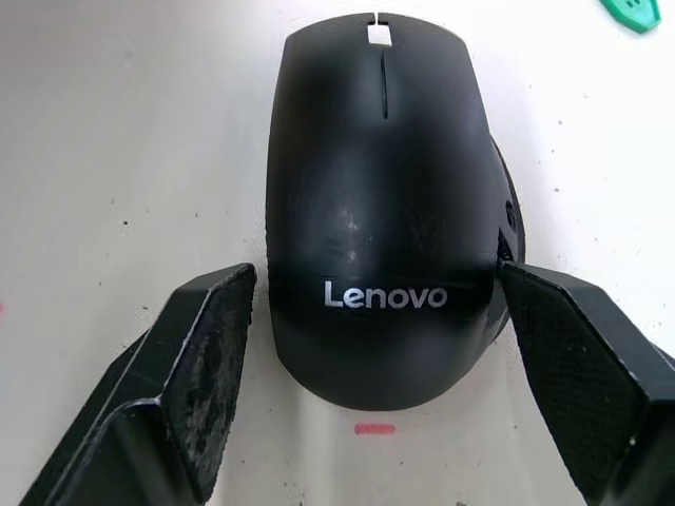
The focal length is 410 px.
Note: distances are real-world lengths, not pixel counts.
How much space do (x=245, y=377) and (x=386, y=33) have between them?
3.83 inches

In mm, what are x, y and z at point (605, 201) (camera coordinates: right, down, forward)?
(109, -20, 158)

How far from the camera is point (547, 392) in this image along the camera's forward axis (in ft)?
0.257

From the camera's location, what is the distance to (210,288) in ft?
0.246

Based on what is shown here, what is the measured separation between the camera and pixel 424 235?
0.090 meters

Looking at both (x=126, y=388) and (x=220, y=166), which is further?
(x=220, y=166)

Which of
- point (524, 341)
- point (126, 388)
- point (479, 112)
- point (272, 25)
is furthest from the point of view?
point (272, 25)

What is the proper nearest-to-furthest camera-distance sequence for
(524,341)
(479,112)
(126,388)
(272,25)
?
(126,388) → (524,341) → (479,112) → (272,25)

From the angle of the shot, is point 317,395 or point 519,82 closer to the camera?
point 317,395

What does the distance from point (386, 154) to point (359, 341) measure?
0.042 meters

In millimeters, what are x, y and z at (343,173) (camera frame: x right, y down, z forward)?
(3, -18, 93)

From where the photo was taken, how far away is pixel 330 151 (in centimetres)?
9.5

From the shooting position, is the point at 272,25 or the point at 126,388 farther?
the point at 272,25

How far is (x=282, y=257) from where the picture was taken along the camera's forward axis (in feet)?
0.315

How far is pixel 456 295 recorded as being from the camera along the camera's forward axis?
0.090m

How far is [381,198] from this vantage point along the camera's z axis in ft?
0.297

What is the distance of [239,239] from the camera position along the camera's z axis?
11.4 cm

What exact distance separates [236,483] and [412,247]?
0.068 metres

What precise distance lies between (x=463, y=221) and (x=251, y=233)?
0.188ft

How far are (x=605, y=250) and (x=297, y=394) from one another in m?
0.124

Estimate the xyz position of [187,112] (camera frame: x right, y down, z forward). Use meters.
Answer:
(-0.044, -0.043, 0.124)

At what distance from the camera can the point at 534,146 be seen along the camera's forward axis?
157mm

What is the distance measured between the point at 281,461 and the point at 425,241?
0.206 feet
